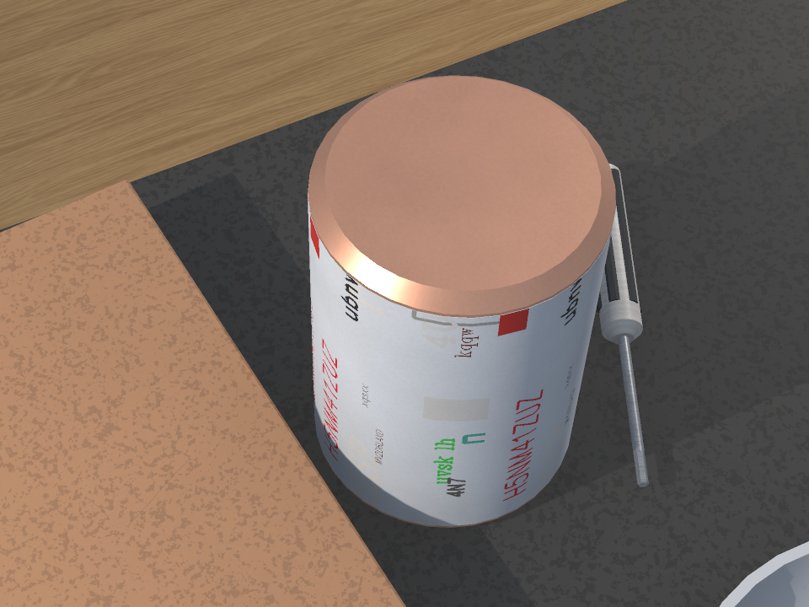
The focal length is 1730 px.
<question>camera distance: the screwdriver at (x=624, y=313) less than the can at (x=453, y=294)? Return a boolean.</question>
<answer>False</answer>
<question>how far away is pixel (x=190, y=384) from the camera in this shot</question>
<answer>~47.1 centimetres.</answer>
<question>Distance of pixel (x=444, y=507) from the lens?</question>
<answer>~46.8 centimetres.</answer>
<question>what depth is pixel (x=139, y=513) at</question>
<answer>~44.7 centimetres.</answer>
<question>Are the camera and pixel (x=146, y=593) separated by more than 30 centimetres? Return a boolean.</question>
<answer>True</answer>
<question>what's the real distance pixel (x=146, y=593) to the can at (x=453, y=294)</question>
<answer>~11.4 centimetres.</answer>
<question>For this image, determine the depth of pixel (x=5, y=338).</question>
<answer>~47.8 centimetres.</answer>
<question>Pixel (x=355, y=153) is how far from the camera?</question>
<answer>~41.6 centimetres.</answer>
